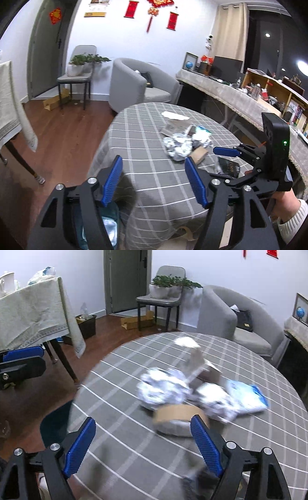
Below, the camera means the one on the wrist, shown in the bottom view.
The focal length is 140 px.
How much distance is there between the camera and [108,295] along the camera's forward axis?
2059mm

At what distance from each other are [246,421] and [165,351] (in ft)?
0.674

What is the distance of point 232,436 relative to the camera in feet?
0.496

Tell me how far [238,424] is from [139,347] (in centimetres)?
23.9

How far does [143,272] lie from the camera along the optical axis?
7.211 feet

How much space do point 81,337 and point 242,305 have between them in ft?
4.654

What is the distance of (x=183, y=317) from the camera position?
163.6 centimetres

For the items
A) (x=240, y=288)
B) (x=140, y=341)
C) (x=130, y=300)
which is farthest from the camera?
(x=130, y=300)

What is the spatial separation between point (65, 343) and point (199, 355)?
64.95 inches

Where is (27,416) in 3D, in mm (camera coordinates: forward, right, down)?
(637, -840, 276)

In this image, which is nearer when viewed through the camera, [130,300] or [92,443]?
[92,443]

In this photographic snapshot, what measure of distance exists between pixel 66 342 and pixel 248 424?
1686 millimetres

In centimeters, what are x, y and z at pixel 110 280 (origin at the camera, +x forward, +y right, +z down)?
(190.5, -69.0, -158.3)

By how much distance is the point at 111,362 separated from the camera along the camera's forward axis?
0.830ft

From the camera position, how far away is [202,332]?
1.107 m

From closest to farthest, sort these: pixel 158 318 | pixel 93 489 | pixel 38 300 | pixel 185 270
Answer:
pixel 93 489, pixel 38 300, pixel 185 270, pixel 158 318

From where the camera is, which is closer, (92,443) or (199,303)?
(92,443)

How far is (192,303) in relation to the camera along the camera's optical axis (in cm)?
147.7

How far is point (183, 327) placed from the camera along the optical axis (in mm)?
1694

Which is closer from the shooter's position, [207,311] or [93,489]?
[93,489]

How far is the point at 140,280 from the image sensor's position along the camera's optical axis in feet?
7.448

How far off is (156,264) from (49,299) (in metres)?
1.501

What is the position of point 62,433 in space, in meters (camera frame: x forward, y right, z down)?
(0.461, -0.372, 0.241)
